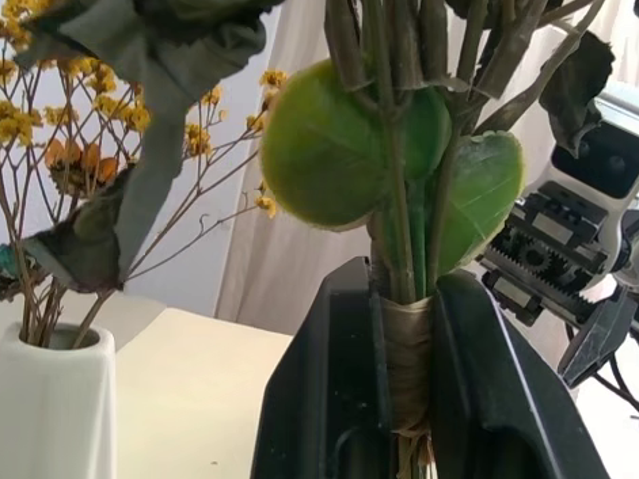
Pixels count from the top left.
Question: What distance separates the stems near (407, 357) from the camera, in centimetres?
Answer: 7.9 centimetres.

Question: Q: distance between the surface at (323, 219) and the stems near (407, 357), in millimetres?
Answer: 24 millimetres.

